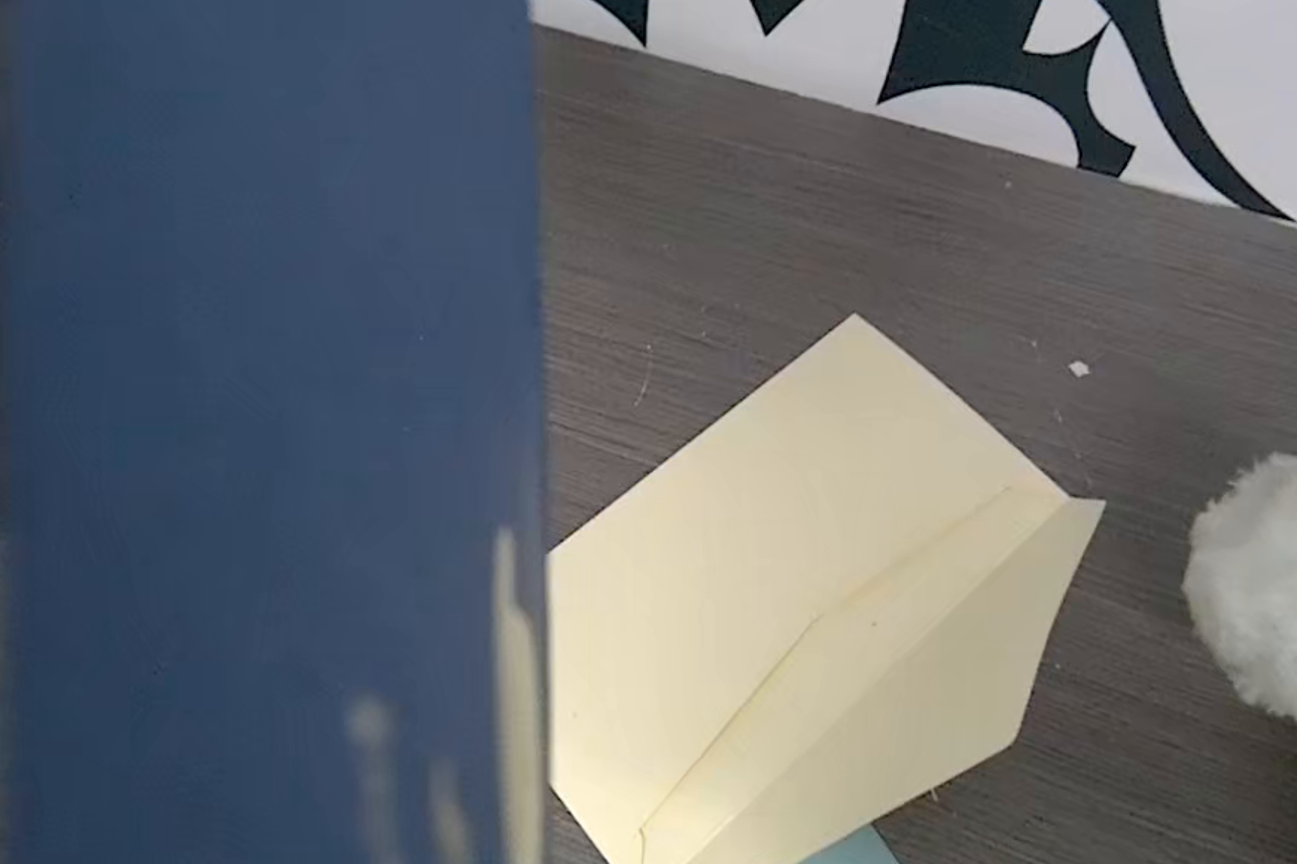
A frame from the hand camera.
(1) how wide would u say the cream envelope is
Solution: Approximately 5.9 inches
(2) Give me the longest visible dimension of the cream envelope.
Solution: Approximately 8.5 inches
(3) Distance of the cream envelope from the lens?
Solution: Approximately 14.2 inches
